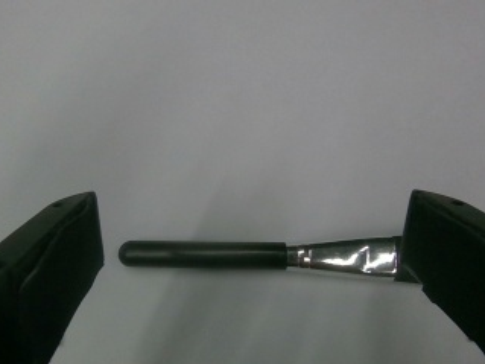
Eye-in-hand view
(1) If the goal is to get the dark handle farther from the photo's vertical midline, should I tap its left or right side? Answer in JSON.
Solution: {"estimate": "right"}
(2) Should a rope on the silver ferrule be pulled leftwards to centre it in the frame? Answer in JSON.
Solution: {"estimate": "yes"}
(3) From the camera's viewpoint, would 'go right of the silver ferrule' be a good hint for finding the dark handle? Answer in JSON.
Solution: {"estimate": "no"}
